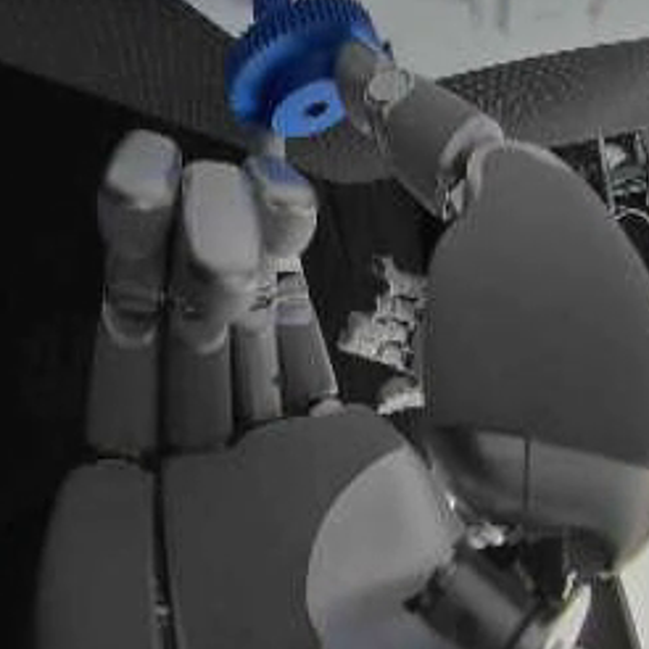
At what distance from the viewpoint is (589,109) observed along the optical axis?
341 millimetres

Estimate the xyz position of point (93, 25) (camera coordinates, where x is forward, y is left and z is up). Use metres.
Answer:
(0.144, 0.135, 0.125)

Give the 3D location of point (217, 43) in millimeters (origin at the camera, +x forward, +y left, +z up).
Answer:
(186, 70, 137)

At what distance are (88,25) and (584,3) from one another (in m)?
0.30

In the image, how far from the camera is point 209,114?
29.2 cm

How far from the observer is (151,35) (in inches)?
6.50

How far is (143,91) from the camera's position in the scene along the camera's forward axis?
22.9 centimetres

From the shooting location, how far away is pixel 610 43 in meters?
0.19

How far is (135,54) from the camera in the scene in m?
0.18

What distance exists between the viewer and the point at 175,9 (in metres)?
0.15

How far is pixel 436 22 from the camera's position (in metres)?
0.18

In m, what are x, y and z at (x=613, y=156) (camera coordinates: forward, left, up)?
(1.249, -1.371, 0.545)

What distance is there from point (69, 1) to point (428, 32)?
0.710 feet

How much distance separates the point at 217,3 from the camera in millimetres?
144

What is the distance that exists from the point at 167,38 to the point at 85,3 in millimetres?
56
